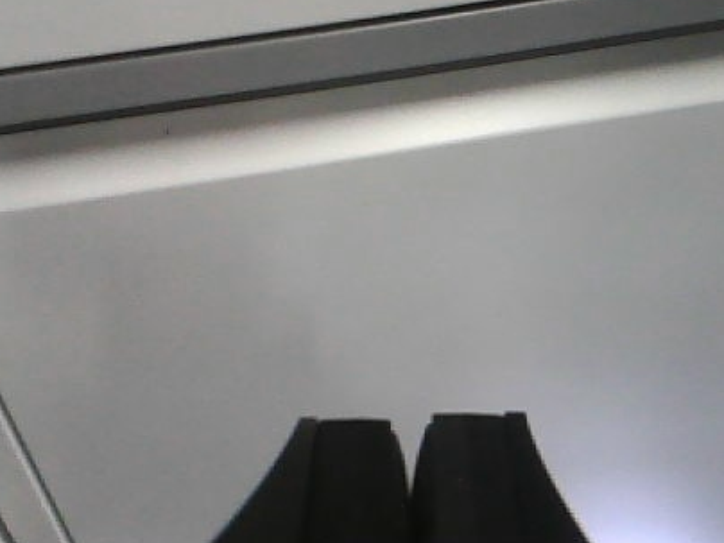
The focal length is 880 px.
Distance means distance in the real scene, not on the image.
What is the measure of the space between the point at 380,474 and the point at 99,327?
24.5cm

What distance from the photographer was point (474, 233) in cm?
31.7

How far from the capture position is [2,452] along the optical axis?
361mm

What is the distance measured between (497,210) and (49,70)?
0.15 metres

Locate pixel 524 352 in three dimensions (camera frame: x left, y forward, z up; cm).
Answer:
(-6.6, 35.8, -3.3)

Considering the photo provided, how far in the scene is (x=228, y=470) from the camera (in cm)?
38.0

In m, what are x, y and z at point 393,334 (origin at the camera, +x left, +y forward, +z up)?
(-0.012, 0.343, -0.024)

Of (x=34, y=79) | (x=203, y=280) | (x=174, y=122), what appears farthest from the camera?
(x=203, y=280)

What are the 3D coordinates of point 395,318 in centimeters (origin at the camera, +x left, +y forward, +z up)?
(-1.3, 33.8, -1.8)

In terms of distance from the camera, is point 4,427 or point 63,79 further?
point 4,427

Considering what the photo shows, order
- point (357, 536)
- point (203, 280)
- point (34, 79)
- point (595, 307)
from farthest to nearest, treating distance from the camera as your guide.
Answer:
point (595, 307) → point (203, 280) → point (34, 79) → point (357, 536)

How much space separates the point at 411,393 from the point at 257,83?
15.2cm

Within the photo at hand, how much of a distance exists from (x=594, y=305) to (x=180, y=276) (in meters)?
0.16

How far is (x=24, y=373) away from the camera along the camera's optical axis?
0.33 m

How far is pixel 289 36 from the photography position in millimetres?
261

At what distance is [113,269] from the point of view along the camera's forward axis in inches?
12.15

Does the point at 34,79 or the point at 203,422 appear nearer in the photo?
the point at 34,79

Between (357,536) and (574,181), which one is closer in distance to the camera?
(357,536)

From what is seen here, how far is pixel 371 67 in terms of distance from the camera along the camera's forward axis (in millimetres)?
271

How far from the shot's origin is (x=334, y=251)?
0.32 metres

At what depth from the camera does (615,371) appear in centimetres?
37.2

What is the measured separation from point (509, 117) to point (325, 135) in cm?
6.2

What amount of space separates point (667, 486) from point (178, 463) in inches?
9.12
